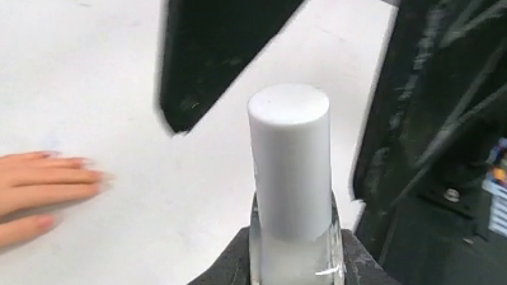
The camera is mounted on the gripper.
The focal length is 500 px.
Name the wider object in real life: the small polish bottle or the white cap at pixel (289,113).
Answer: The small polish bottle
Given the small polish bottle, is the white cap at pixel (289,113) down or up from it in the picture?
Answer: Up
